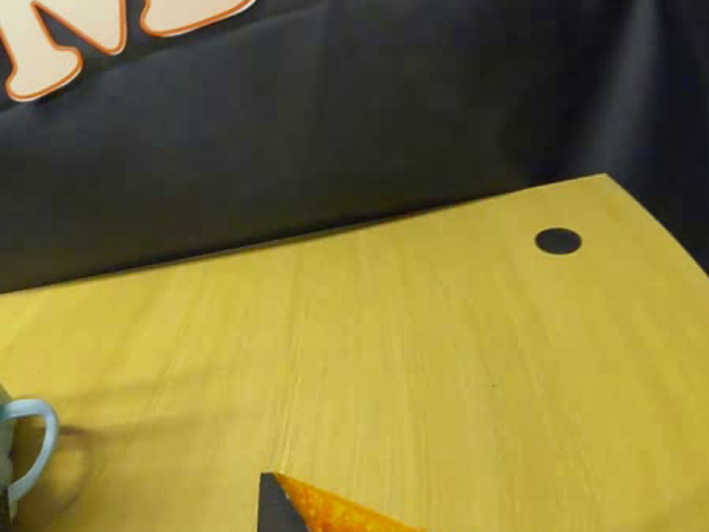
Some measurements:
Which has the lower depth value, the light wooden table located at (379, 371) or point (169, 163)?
The light wooden table located at (379, 371).
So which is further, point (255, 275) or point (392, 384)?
Probably point (255, 275).
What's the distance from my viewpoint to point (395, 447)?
About 16.1 inches.
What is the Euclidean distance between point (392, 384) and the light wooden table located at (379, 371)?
Looks like 0.9 inches.
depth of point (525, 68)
Approximately 25.6 inches.
